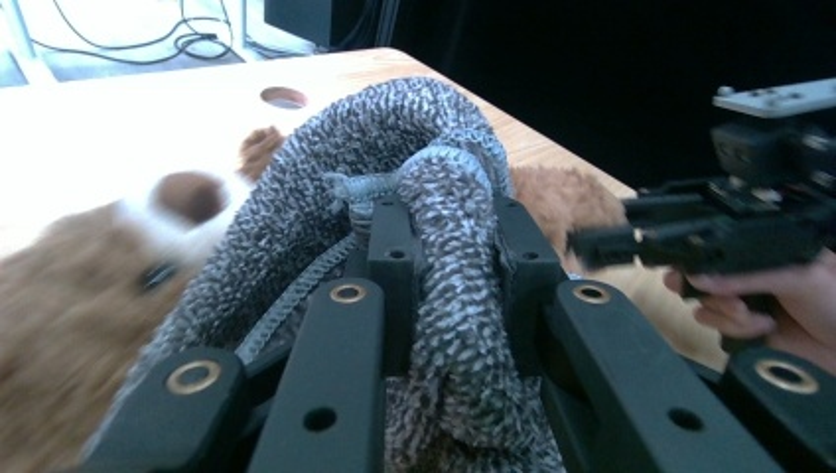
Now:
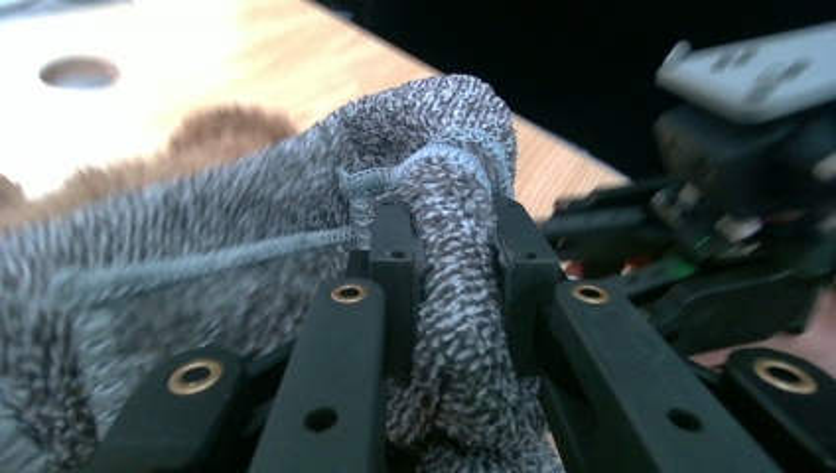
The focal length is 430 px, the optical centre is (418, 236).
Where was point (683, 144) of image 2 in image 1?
[728, 143]
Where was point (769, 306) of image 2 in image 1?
[786, 245]
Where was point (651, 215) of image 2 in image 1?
[707, 198]
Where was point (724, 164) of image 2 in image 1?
[753, 149]
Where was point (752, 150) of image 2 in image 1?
[769, 141]
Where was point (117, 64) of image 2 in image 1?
[305, 94]
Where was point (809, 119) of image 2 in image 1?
[802, 125]
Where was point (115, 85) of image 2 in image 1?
[304, 107]
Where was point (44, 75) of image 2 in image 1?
[262, 96]
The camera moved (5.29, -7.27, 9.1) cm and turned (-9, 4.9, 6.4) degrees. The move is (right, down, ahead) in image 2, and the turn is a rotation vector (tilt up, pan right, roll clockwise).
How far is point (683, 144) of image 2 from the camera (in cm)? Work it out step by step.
In image 1: (728, 143)
Lens distortion: small
Corrected for the turn = (728, 143) rotated by (9, -4.9, -6.4) degrees = (674, 44)
Disparity in y = 44 − 144 = -100 px
Pixels from centre = 44 − 236 = -192 px
Depth = (focal length × move down − pixels from centre × move ahead) / disparity = (430 × (-7.27) − (-192) × 9.1) / (-100) = (-3126.1 − (-1747.2)) / (-100) = -1378.9 / (-100) = 13.8 cm
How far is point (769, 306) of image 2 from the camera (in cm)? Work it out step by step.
In image 1: (786, 245)
Lens distortion: small
Corrected for the turn = (786, 245) rotated by (9, -4.9, -6.4) degrees = (727, 142)
Disparity in y = 142 − 306 = -164 px
Pixels from centre = 142 − 236 = -94 px
Depth = (focal length × move down − pixels from centre × move ahead) / disparity = (430 × (-7.27) − (-94) × 9.1) / (-164) = (-3126.1 − (-855.4)) / (-164) = -2270.7 / (-164) = 13.8 cm
